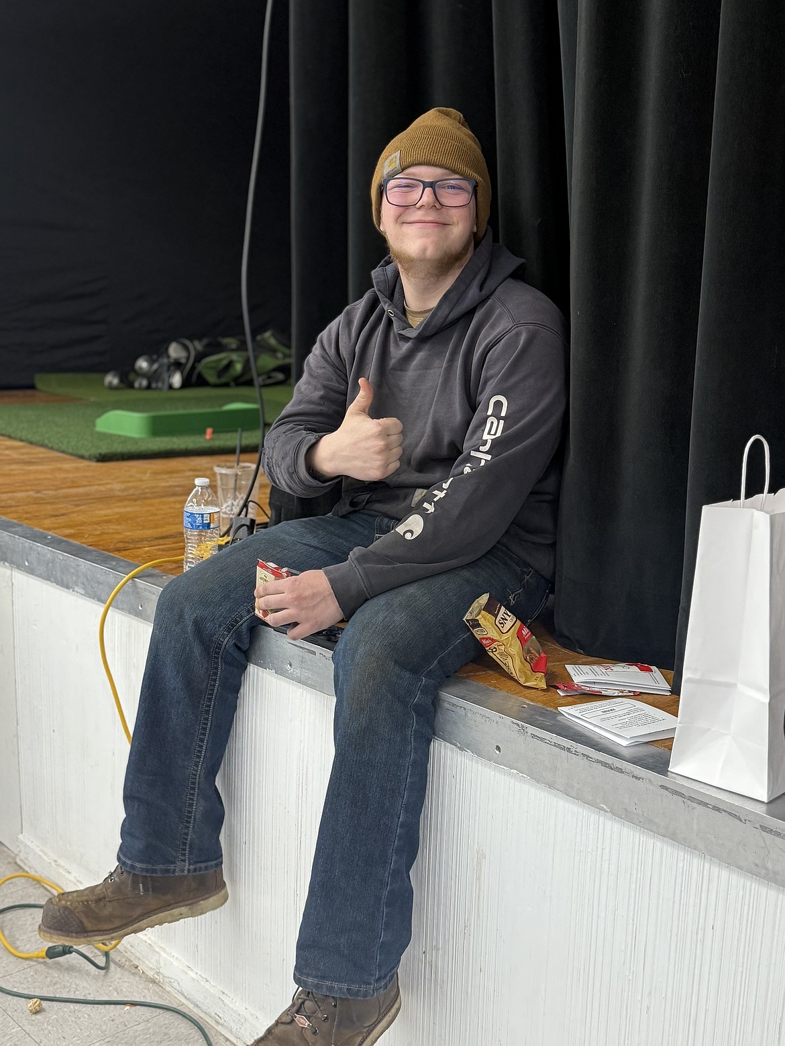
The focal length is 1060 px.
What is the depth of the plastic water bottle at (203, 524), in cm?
191.4
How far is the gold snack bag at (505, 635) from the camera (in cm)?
137.2
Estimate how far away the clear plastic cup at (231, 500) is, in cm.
223.8
